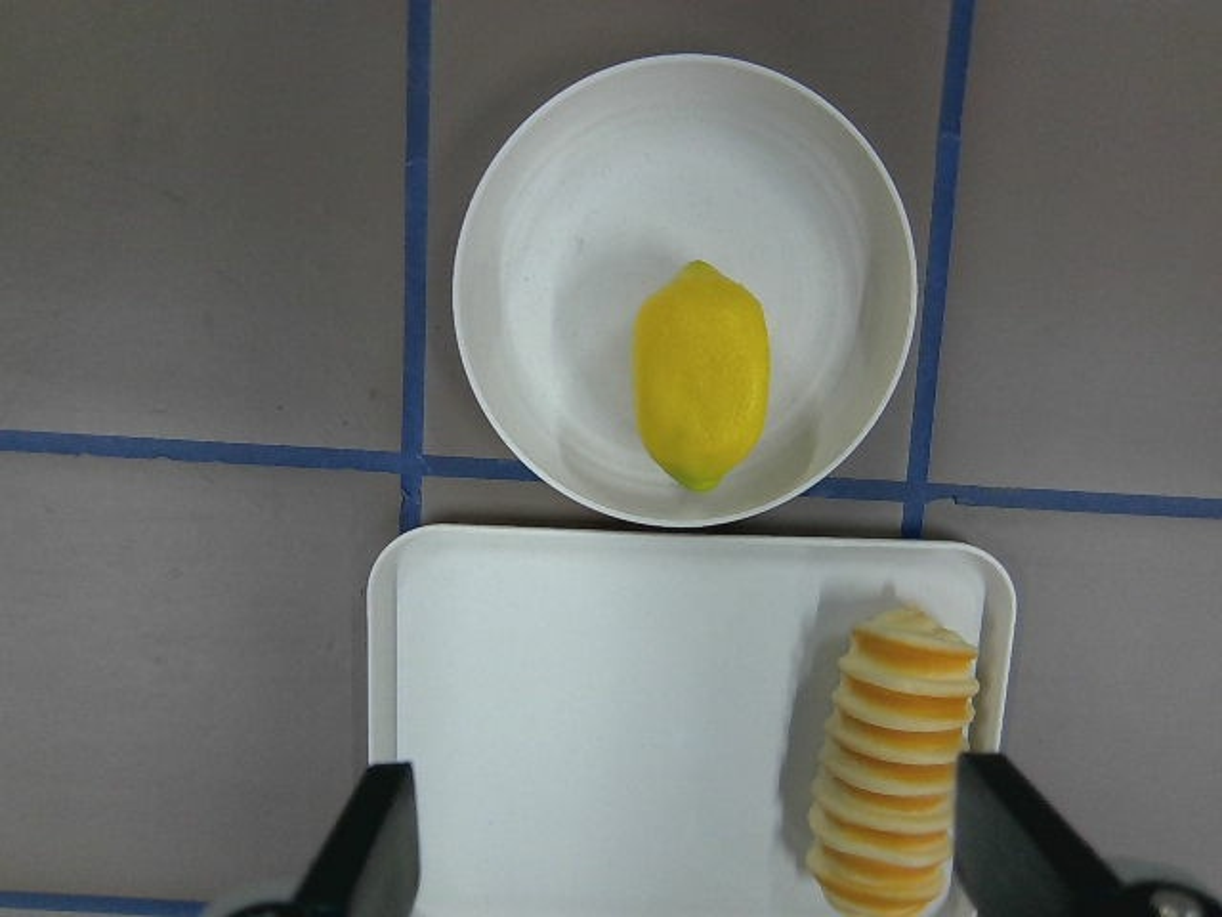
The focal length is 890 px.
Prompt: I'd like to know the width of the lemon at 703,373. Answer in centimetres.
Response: About 5.5 centimetres, judging by the image.

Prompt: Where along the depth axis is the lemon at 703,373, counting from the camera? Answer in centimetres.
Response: That's 35.3 centimetres.

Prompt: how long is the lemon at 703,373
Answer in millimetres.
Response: It's about 98 millimetres long.

